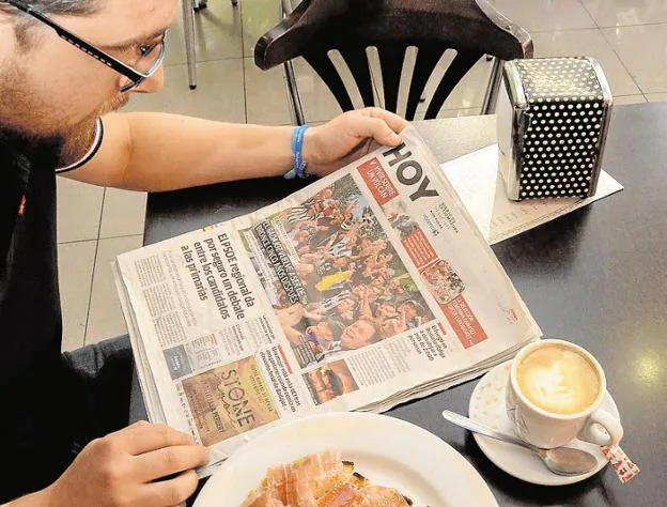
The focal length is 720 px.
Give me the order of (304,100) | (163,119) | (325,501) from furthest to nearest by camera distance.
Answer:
(304,100), (163,119), (325,501)

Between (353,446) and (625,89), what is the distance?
1979 millimetres

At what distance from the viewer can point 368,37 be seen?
1.22m

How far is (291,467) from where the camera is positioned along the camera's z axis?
663 millimetres

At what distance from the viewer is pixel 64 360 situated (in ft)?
3.28

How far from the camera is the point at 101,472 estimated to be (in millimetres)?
675

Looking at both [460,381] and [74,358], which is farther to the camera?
[74,358]

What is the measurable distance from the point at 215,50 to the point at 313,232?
1835 mm

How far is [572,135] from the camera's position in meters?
0.87

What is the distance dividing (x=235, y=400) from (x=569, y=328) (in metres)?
0.37

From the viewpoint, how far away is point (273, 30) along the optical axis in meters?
1.15

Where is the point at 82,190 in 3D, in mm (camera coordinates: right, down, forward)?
(-726, -181, 2070)

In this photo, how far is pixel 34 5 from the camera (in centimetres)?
64

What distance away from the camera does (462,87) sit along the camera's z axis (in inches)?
91.7

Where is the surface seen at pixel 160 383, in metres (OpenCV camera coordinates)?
(-0.18, 0.14, 0.75)

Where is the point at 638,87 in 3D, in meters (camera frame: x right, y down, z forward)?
(0.98, -0.53, 2.29)

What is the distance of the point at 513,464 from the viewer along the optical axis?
0.67m

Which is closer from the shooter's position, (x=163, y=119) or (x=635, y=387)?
(x=635, y=387)

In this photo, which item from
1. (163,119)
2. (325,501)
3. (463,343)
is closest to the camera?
(325,501)

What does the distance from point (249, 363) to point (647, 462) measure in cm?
40

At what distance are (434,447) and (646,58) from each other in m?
2.16

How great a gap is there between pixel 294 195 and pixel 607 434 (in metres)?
0.48

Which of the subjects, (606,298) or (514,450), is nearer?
(514,450)
